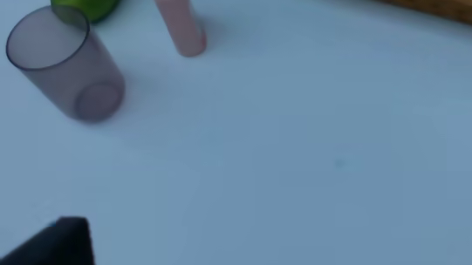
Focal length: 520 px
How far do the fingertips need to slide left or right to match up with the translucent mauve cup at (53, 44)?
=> left 20.0 cm
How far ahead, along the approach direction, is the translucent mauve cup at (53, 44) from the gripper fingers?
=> 35.3 cm
